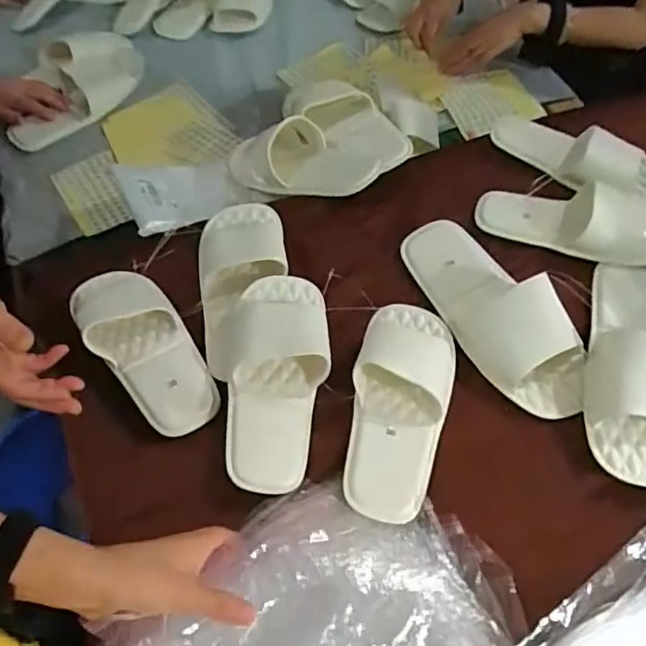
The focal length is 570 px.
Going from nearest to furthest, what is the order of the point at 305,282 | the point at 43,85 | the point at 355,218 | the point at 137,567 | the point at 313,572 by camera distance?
1. the point at 137,567
2. the point at 313,572
3. the point at 305,282
4. the point at 355,218
5. the point at 43,85

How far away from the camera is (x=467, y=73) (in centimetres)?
102.0

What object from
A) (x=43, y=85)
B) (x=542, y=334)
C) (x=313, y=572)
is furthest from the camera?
(x=43, y=85)

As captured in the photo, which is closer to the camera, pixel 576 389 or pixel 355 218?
pixel 576 389

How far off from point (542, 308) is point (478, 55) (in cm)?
62.4

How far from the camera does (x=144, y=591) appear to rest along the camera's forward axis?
1.312 ft

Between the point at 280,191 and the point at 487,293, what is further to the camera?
the point at 280,191

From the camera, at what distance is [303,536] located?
50.0 cm

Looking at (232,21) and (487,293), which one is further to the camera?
(232,21)

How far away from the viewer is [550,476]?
0.57 meters

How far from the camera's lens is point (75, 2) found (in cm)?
107.8

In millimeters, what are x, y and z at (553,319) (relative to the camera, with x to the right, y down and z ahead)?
(235, -4, 583)

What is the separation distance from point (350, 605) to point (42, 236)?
0.67m

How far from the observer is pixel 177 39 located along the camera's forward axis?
3.470 feet

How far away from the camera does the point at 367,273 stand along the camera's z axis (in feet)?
2.27

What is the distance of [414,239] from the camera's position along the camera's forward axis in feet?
2.28

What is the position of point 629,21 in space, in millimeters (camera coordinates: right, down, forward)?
(521, -511, 974)

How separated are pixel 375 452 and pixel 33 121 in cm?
79.0

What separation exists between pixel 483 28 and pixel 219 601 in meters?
1.00

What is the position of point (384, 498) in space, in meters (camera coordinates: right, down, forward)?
(0.058, 0.164, 0.536)

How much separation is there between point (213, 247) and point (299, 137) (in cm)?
27.0

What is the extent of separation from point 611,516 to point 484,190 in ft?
1.40

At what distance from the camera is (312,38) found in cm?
110.0
